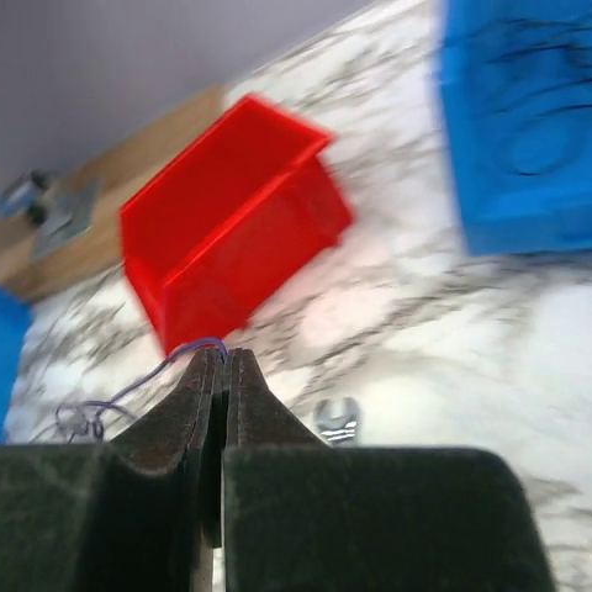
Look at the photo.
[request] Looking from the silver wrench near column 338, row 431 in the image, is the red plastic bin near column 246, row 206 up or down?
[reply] Up
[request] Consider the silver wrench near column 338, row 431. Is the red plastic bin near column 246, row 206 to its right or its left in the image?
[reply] Left
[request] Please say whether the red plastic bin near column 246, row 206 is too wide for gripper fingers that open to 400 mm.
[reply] No
